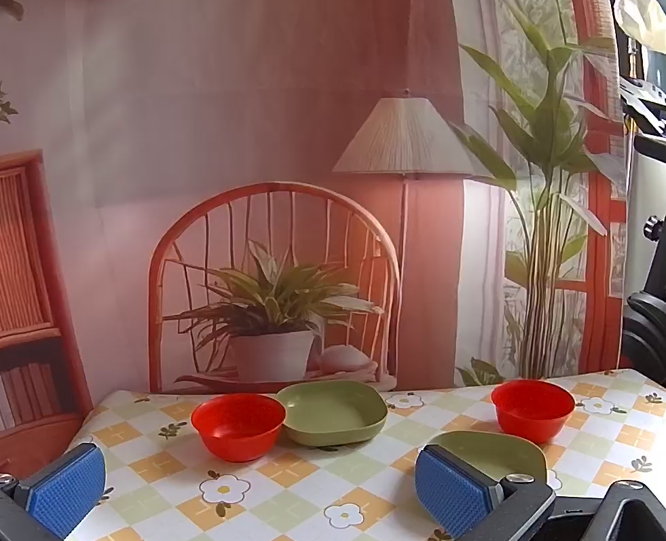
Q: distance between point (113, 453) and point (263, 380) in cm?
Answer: around 32.1 cm
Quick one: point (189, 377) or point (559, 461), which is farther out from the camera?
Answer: point (189, 377)
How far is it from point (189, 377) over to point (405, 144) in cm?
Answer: around 53.9 cm
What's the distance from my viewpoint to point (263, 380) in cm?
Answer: around 86.4 cm
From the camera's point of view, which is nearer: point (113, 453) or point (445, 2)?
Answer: point (113, 453)
